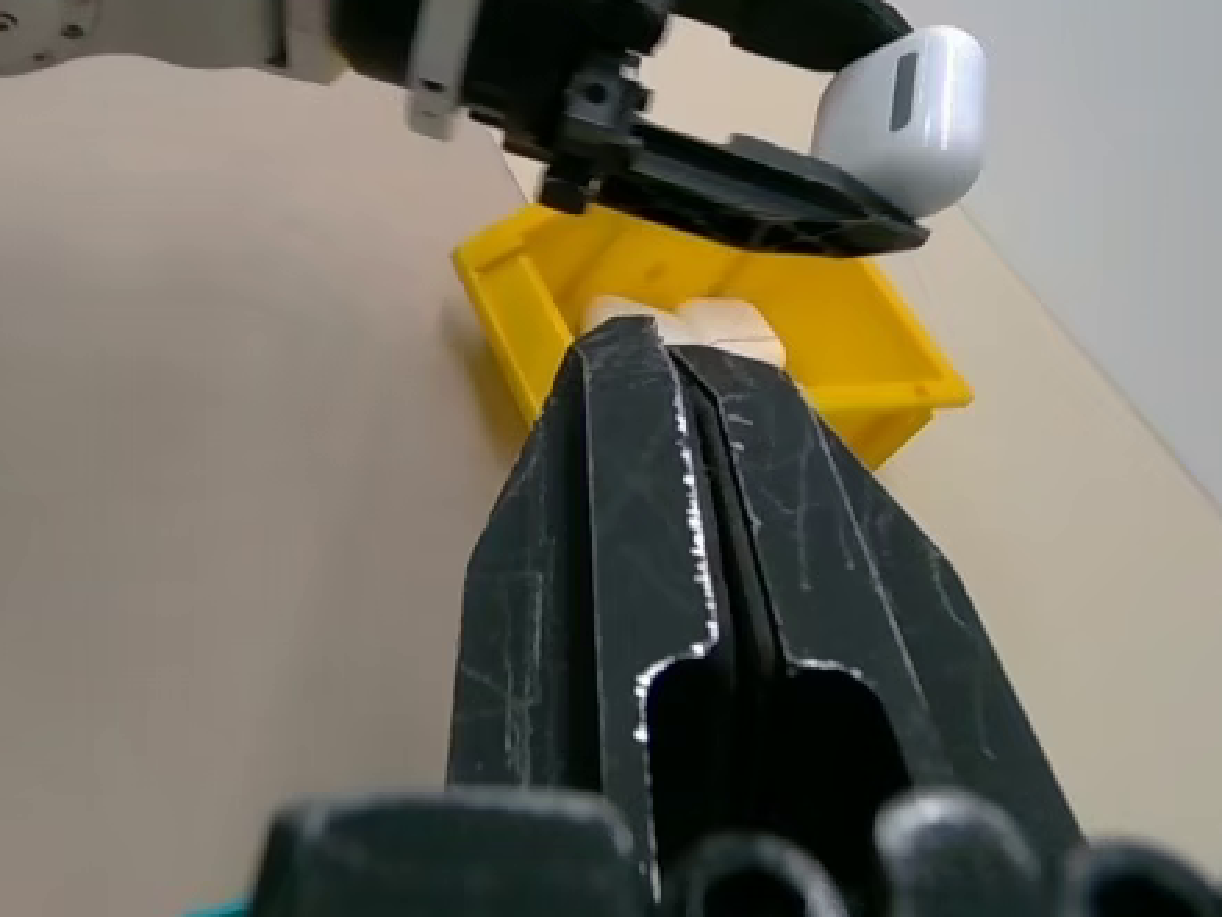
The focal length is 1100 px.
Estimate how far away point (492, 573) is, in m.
0.066
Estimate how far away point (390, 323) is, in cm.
41.1
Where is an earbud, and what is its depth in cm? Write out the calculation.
Position in the image: (904, 115)
Opposite edges: (867, 185), (965, 33)
Span in the image = √((965 - 867)² + (185 - 33)²) = 181 px
True span ≈ 4.1 cm
Depth = focal length · true span / span in the image = 1100 · 4.1 / 181 = 24.9 cm
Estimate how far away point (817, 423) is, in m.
0.076
